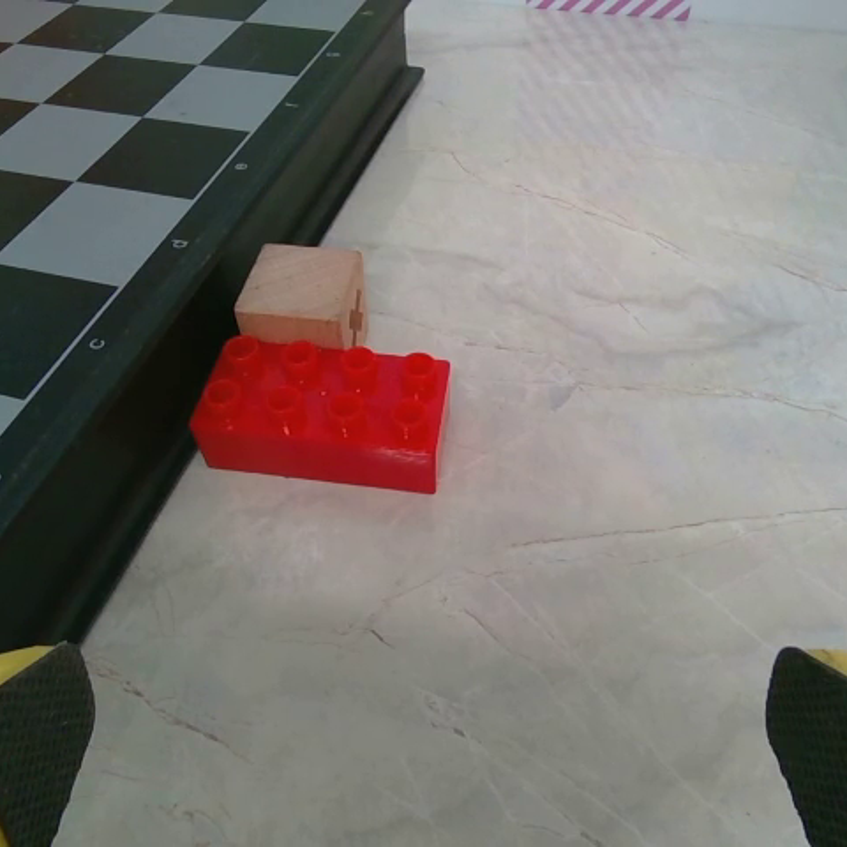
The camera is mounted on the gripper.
Swinging the camera right or left: which one points it more away from the chessboard seen at (48, 212)?

right

Where, left or right, would the chessboard seen at (48, 212) be in a top-bottom flipped copy of the picture?

left

